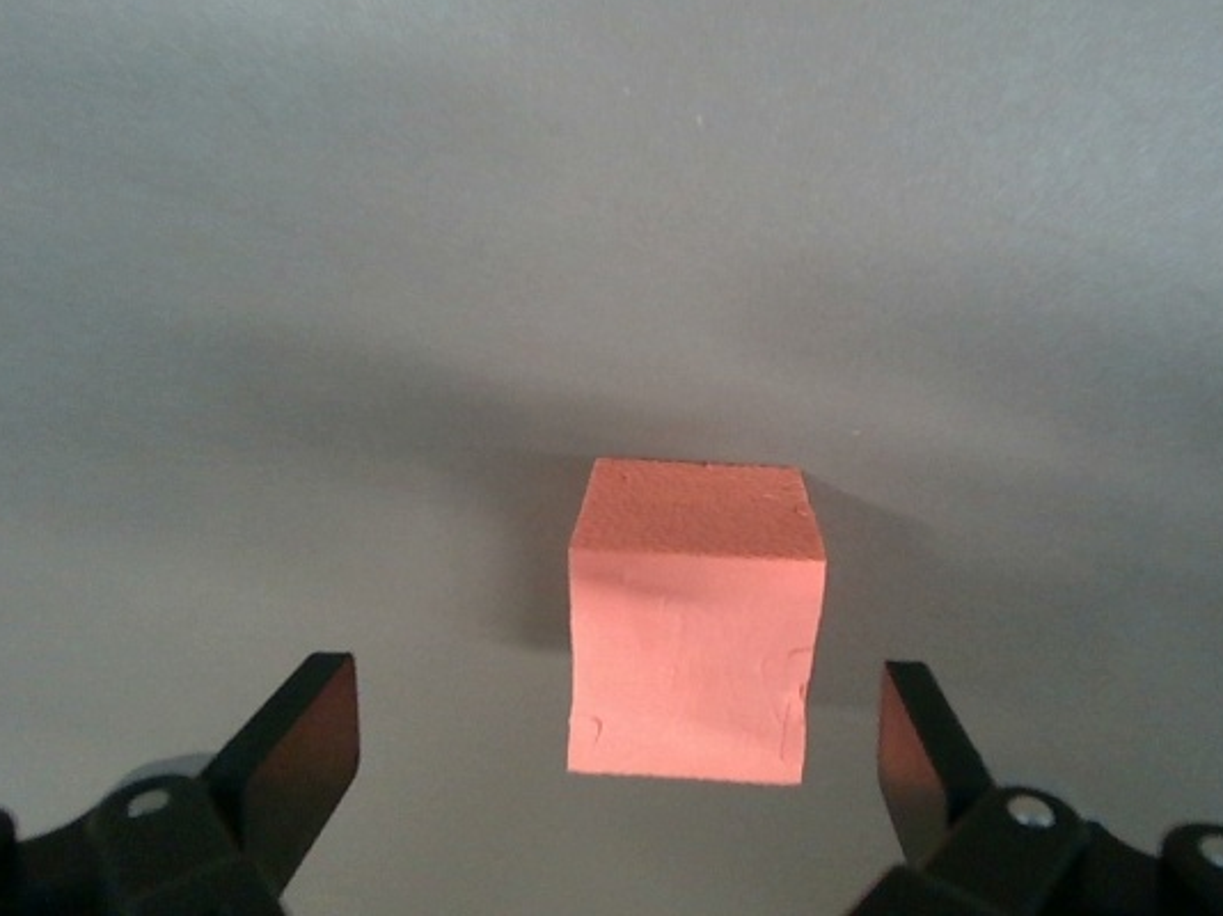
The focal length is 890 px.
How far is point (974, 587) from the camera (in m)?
0.263
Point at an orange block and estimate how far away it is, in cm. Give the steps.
Pixel: (692, 619)
Opposite edges: (684, 777), (703, 466)
Apparent size = sqrt((703 - 684)^2 + (777 - 466)^2) = 312 px
Real size ≈ 8.0 cm
Distance = focal length * real size / apparent size = 890 * 8.0 / 312 = 22.8 cm
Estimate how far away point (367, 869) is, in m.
0.302
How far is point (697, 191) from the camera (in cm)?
23.5
